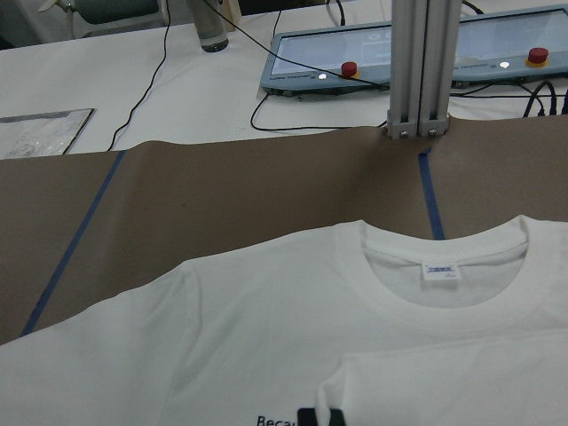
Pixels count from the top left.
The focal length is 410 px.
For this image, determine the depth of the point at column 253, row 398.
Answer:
Around 31.9 cm.
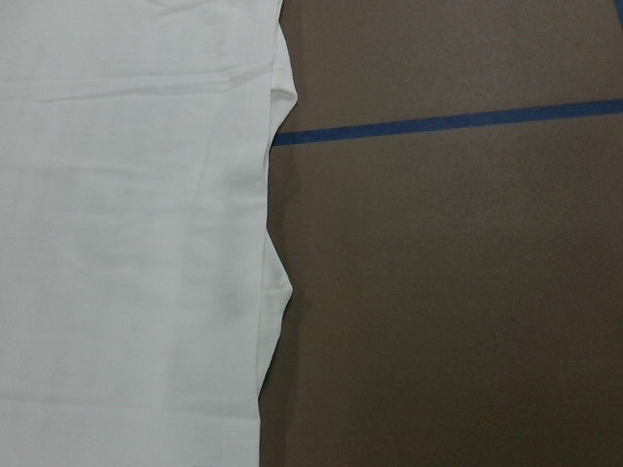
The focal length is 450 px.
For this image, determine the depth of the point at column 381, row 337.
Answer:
Around 24.9 cm.
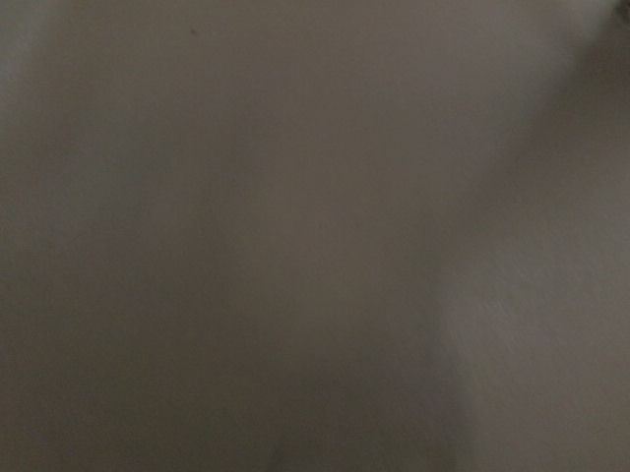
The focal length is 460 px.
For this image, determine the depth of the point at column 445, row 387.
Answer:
Around 17.8 cm.
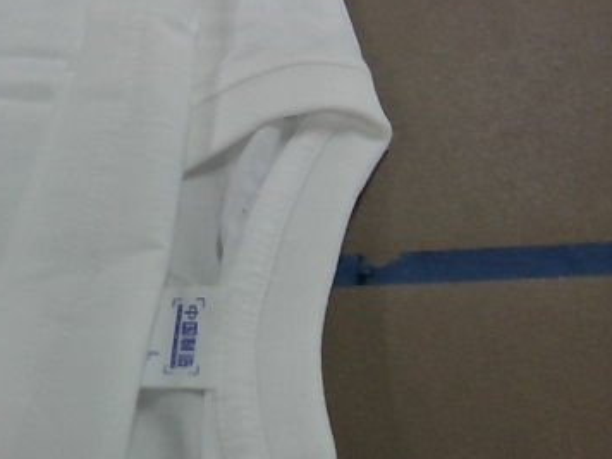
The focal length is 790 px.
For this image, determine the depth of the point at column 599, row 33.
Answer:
Around 26.7 cm.
